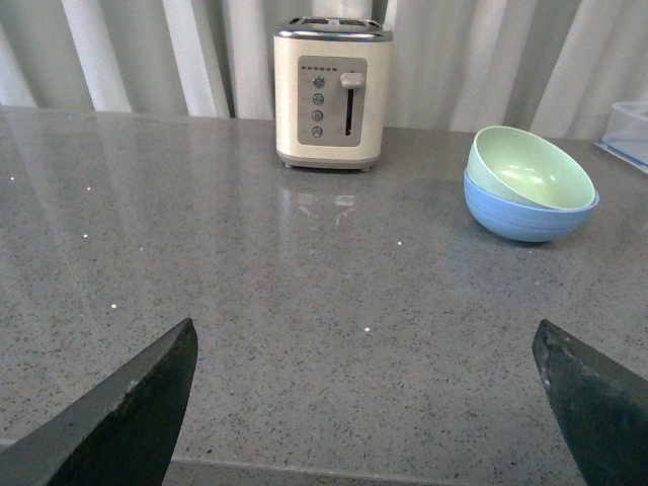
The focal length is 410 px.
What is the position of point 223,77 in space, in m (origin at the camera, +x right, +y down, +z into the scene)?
(-0.196, -0.334, 0.782)

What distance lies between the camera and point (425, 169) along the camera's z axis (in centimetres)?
60.3

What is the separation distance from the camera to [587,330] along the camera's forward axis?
0.319 meters

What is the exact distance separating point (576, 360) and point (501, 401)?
20.0cm

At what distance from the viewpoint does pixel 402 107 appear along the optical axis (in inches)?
30.20

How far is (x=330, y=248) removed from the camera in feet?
1.334

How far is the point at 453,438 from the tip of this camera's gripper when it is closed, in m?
0.176

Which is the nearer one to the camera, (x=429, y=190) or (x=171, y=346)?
(x=171, y=346)

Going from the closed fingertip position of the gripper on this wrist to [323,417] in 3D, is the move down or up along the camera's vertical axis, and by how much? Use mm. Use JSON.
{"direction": "down", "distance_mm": 81}

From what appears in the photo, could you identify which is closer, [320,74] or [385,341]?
[385,341]

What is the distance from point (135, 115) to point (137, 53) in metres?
0.117

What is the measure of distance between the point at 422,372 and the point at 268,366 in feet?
0.348

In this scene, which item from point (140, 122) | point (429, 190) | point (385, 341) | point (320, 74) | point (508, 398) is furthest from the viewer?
point (140, 122)

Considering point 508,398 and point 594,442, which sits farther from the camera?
point 508,398

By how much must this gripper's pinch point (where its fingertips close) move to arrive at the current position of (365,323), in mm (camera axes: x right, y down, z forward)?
(23, 37, 215)

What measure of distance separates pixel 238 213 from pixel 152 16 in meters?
0.518

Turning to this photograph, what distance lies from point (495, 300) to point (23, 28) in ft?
3.101

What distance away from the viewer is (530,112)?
0.775 m

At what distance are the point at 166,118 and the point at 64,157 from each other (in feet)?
0.799

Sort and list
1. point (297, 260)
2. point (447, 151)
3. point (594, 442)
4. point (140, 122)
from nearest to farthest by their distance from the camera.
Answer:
1. point (594, 442)
2. point (297, 260)
3. point (447, 151)
4. point (140, 122)

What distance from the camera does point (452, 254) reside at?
1.328ft

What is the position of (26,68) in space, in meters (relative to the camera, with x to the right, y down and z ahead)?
(-0.587, -0.358, 0.792)

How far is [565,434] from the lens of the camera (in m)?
0.089

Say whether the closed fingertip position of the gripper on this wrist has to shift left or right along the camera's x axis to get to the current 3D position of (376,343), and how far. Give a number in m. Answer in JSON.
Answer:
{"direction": "right", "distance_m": 0.030}

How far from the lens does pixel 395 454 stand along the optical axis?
0.747ft

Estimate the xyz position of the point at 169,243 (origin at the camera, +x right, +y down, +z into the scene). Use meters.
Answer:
(-0.155, -0.006, 0.404)

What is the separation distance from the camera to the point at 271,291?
1.138 feet
